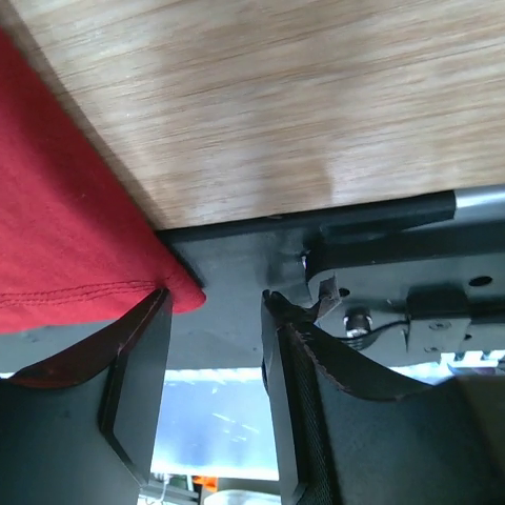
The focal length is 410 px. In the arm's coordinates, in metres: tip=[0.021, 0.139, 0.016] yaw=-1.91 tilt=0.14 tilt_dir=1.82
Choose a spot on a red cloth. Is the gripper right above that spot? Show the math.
Red cloth: at (14, 231)
Spot straight below the gripper: (216, 289)
Offset right in the picture ≈ -0.064 m
Offset up in the picture ≈ 0.029 m
Picture right, in the arm's axes = (cos(yaw), sin(yaw)) = (cos(-1.91), sin(-1.91)) = (-0.333, -0.943)
Picture up, in the arm's axes = (-sin(yaw), cos(yaw)) = (0.943, -0.333)
Move = offset right × picture right + offset up × picture up = -0.064 × (-0.333, -0.943) + 0.029 × (0.943, -0.333) = (0.049, 0.051) m
New position = tip + move = (0.021, 0.139) + (0.049, 0.051) = (0.070, 0.190) m
Distance to move = √(0.049² + 0.051²) = 0.071 m
Lined up (within 0.02 m)? 0.071 ≥ 0.02, so no
